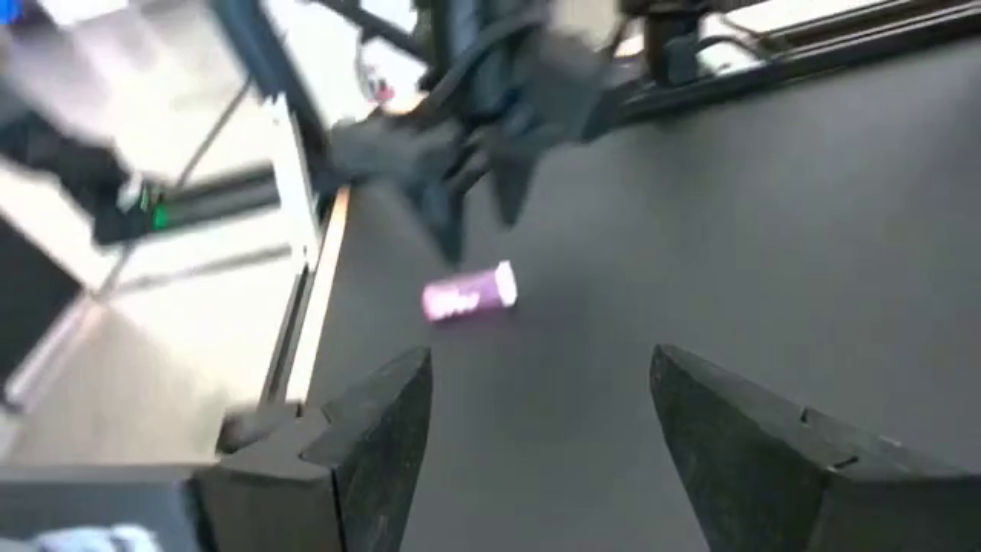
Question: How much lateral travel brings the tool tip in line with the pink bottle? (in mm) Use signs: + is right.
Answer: -28

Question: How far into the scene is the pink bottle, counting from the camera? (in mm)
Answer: 351

